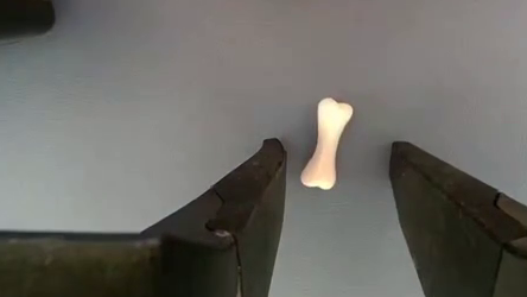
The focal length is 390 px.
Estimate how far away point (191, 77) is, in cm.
10.6
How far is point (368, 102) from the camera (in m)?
0.102
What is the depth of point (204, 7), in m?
0.104
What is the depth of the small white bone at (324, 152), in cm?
10.2
